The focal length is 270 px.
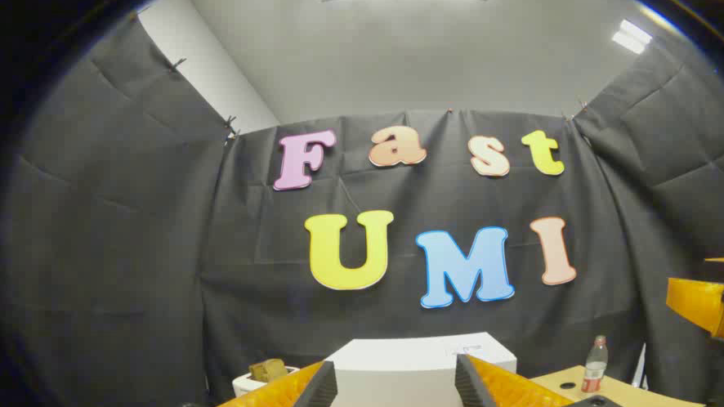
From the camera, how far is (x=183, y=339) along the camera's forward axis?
719 millimetres

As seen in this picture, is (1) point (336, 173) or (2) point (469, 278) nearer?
(2) point (469, 278)

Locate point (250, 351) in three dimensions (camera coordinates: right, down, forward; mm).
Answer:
(-482, 653, 833)

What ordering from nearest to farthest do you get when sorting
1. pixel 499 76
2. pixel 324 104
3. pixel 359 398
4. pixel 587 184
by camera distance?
1. pixel 359 398
2. pixel 587 184
3. pixel 499 76
4. pixel 324 104

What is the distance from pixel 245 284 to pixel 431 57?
261.8 cm

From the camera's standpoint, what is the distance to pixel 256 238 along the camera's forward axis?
106.1 centimetres

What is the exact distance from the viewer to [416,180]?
111.5 centimetres

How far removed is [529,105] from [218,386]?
361.6cm

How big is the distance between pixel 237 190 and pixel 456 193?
1025mm

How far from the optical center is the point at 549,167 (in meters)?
1.05

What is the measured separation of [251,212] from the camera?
113.8 cm

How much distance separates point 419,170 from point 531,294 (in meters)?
0.77

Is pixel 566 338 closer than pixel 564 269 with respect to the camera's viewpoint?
Yes

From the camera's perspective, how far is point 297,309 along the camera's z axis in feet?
2.94

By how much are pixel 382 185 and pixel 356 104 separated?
211.2cm

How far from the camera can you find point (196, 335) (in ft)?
2.60

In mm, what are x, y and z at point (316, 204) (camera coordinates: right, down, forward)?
(-197, 3, 1124)

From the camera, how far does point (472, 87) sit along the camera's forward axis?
2.33 metres

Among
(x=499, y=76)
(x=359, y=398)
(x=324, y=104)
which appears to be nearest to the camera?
(x=359, y=398)

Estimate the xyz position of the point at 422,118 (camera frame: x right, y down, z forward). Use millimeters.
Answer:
(308, -531, 1328)

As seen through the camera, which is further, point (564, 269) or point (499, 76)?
point (499, 76)

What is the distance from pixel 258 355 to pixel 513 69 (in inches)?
123.28

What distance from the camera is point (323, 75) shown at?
97.80 inches
